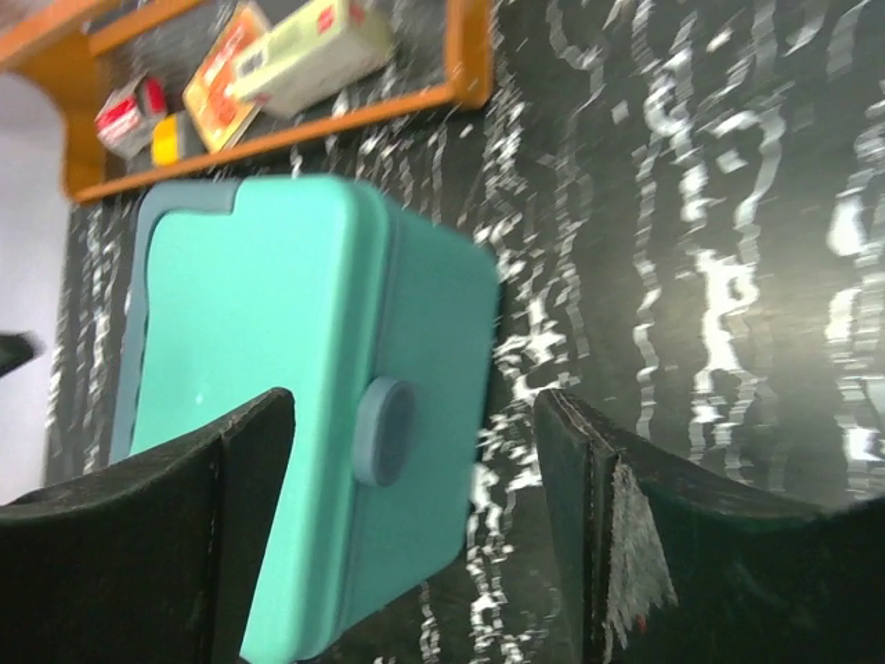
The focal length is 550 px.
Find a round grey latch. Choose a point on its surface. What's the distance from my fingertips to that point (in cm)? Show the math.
Where the fingertips would meet: at (413, 398), depth ≈ 14.9 cm
Round grey latch: at (385, 414), depth ≈ 22.7 cm
Forward = object depth - fingertip depth = 22.7 - 14.9 = 7.8 cm
Right of the fingertips ≈ -1.6 cm
Down from the fingertips ≈ 1.5 cm
Straight-line distance = √(forward² + right² + down²) = √(7.8² + (-1.6)² + 1.5²) = 8.1 cm
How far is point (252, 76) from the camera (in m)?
0.395
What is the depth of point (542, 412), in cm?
14.2
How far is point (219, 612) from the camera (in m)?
0.099
